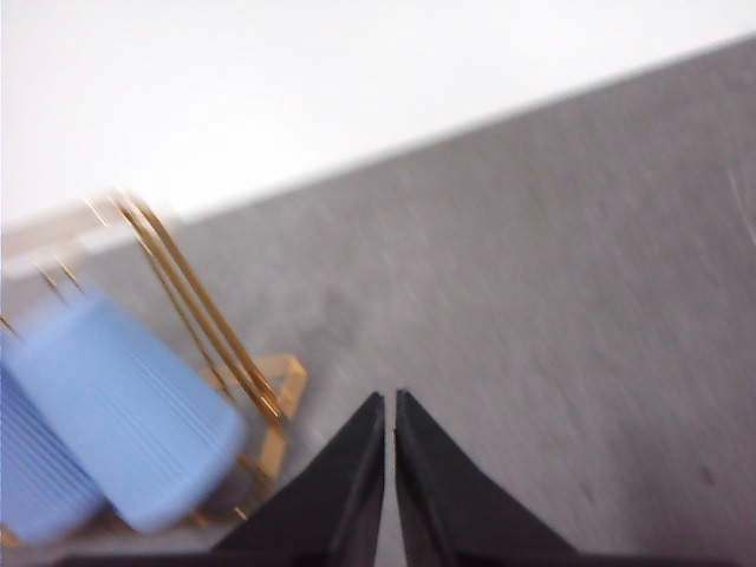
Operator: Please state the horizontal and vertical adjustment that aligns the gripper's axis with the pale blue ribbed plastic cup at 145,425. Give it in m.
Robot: left by 0.124 m, down by 0.095 m
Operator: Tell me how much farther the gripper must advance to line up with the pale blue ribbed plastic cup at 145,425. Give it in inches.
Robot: 4.9 in
